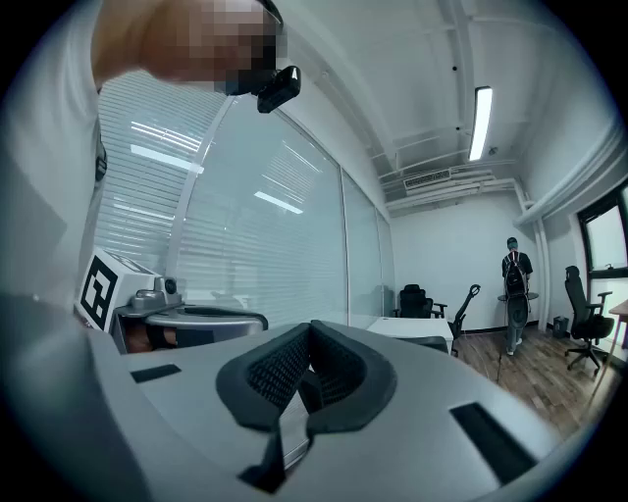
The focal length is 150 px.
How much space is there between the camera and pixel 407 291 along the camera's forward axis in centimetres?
234.3

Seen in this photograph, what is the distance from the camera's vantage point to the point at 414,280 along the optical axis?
242.2 cm

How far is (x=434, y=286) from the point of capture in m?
2.21
